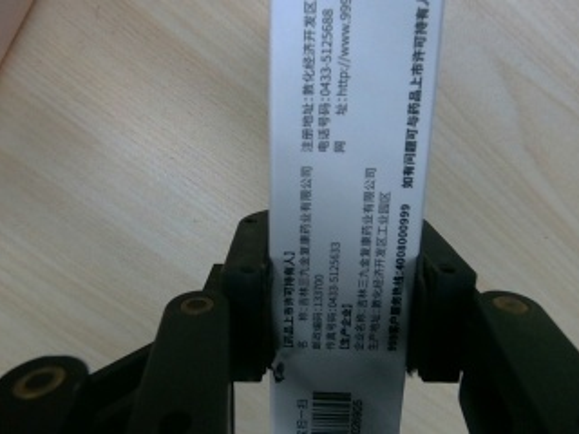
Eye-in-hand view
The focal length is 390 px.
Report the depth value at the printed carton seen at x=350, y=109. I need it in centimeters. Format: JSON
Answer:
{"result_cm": 6.8}
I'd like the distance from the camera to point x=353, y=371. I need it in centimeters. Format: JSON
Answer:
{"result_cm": 8.2}
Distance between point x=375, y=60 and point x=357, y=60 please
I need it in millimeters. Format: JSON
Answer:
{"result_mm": 3}
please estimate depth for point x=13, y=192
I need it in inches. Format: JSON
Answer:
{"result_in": 6.6}
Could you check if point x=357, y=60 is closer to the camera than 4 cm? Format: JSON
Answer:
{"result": false}
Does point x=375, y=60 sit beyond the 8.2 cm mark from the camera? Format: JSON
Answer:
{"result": false}
